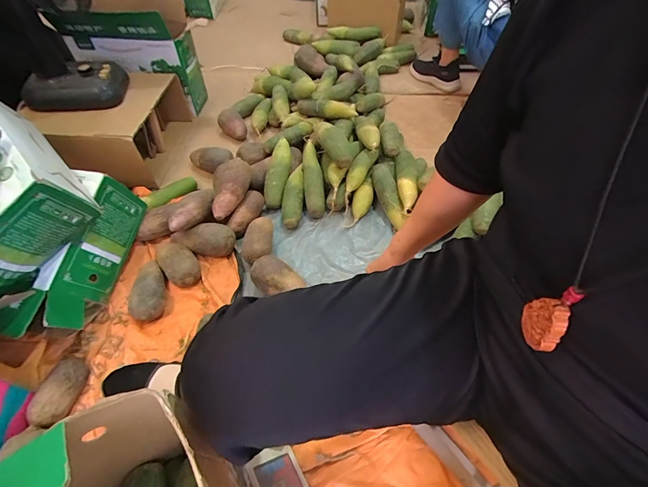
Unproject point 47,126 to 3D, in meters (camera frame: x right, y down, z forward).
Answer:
(-0.787, -0.331, 0.945)

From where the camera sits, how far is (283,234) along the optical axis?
0.878 m

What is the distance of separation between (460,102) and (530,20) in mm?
1245

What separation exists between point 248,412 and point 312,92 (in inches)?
37.65

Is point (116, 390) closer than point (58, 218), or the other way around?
point (116, 390)

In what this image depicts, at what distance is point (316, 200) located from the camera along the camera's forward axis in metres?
0.893

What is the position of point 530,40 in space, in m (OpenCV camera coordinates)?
(0.135, -0.133, 0.217)

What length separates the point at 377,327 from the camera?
0.273 m

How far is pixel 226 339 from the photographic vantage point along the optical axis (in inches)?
9.93

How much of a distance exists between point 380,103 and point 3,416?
1305mm

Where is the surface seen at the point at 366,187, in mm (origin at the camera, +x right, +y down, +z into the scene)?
(118, -155, 920)

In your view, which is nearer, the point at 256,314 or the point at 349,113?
the point at 256,314

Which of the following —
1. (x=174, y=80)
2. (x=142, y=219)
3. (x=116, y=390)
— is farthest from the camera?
(x=174, y=80)

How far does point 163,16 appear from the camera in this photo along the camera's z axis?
1.026 metres

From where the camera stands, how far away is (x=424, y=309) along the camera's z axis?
299mm

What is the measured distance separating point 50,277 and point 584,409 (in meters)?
0.825

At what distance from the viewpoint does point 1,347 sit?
676 mm

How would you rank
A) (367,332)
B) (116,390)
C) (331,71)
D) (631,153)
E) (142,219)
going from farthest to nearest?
(331,71), (142,219), (116,390), (367,332), (631,153)

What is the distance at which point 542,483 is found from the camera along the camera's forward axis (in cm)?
27.9

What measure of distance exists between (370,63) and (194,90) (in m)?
0.729

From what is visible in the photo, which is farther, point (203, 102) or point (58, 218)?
point (203, 102)

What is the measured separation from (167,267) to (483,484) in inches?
28.32

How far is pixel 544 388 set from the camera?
0.256 m
